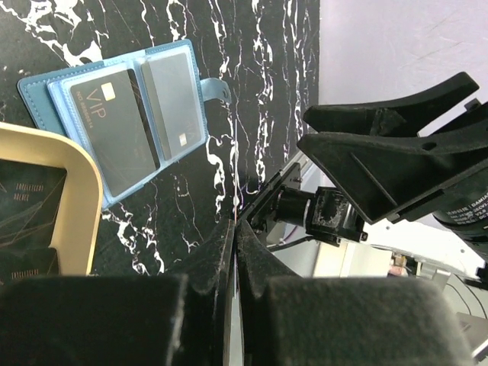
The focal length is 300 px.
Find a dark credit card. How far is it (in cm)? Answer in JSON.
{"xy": [109, 101], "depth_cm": 21.2}
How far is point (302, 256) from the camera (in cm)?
75.7
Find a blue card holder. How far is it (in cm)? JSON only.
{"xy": [131, 107], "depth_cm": 22.9}
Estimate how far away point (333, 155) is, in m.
0.206
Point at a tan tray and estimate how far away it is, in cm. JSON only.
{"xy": [23, 144], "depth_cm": 15.8}
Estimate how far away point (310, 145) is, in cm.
20.8
